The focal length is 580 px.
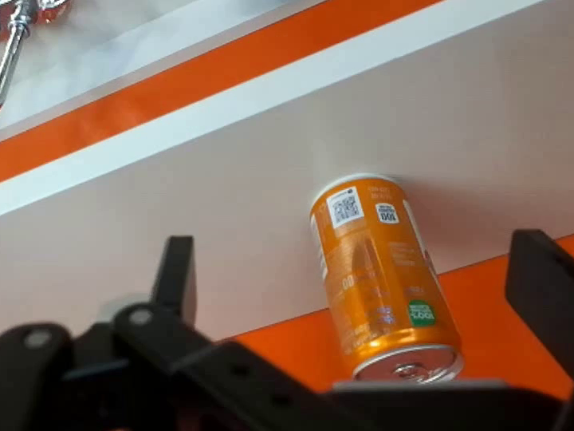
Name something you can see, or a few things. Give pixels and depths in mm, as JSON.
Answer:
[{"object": "QR code", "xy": [345, 206], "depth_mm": 320}]

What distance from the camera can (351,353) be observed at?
28.9 centimetres

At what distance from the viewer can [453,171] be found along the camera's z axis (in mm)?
336

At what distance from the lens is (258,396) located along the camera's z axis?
0.279 ft

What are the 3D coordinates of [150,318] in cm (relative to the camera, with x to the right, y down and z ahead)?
(-2.7, 2.0, 11.2)

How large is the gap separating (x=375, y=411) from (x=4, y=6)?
791mm

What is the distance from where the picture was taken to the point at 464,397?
0.313 ft

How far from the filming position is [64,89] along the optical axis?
75.9cm

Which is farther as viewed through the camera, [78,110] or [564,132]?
[78,110]

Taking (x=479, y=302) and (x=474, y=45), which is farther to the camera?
(x=479, y=302)

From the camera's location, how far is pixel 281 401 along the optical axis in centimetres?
8.6

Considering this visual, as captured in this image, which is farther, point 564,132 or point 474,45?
point 564,132

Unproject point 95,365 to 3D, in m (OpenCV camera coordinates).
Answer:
(-0.036, 0.028, 0.106)

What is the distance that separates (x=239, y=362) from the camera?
9.3 centimetres

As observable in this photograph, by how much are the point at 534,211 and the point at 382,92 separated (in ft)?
0.517

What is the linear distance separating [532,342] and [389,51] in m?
0.232

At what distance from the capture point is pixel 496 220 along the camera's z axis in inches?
15.06

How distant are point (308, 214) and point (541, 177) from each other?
0.139 meters
